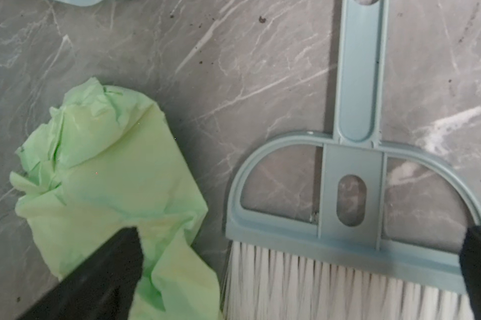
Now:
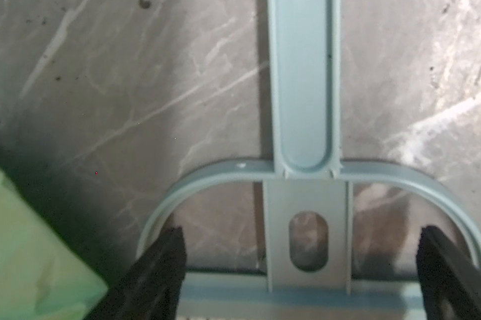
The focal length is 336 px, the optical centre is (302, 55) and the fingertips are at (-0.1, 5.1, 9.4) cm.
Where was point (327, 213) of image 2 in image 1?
[366, 178]
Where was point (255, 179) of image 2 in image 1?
[318, 144]
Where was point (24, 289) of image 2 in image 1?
[160, 195]
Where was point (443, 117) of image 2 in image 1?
[458, 118]
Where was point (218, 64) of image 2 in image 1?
[302, 63]
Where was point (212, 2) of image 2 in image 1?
[304, 22]
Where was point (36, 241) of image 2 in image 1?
[174, 163]
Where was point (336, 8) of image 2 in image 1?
[384, 32]
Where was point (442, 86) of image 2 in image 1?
[458, 95]
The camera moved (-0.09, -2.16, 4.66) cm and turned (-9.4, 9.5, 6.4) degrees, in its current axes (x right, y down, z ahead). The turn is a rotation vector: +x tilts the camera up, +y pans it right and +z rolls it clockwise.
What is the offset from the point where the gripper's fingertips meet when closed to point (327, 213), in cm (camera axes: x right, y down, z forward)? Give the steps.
Same point in image 1: (366, 178)
Lens distortion: small
With the camera's turn undone = (366, 178) rotated by (9.4, -9.5, -6.4) degrees = (317, 112)
Shift in y = 112 - 213 = -101 px
Pixels from centre = 112 - 55 = 57 px
Depth = (focal length * move down - pixels from centre * move ahead) / shift = (336 * (-2.16) - 57 * 4.66) / (-101) = (-725.76 - 265.62) / (-101) = -991.38 / (-101) = 9.8 cm
Right of the camera ~ 0.7 cm
Down from the camera ~ 4.3 cm
Offset = (right, down, depth) - fingertips = (0.7, 4.3, 9.8) - (-0.1, 5.1, 9.4) = (0.8, -0.8, 0.4) cm
Between the fingers? maybe
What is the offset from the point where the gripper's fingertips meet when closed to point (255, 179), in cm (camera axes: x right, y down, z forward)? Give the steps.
Same point in image 1: (318, 144)
Lens distortion: small
With the camera's turn undone = (318, 144) rotated by (9.4, -9.5, -6.4) degrees = (269, 88)
Shift in y = 88 - 179 = -91 px
Pixels from centre = 88 - 55 = 33 px
Depth = (focal length * move down - pixels from centre * move ahead) / shift = (336 * (-2.16) - 33 * 4.66) / (-91) = (-725.76 - 153.78) / (-91) = -879.54 / (-91) = 9.7 cm
Right of the camera ~ -1.3 cm
Down from the camera ~ 3.4 cm
Offset = (right, down, depth) - fingertips = (-1.3, 3.4, 9.7) - (-0.1, 5.1, 9.4) = (-1.2, -1.7, 0.3) cm
Between the fingers? maybe
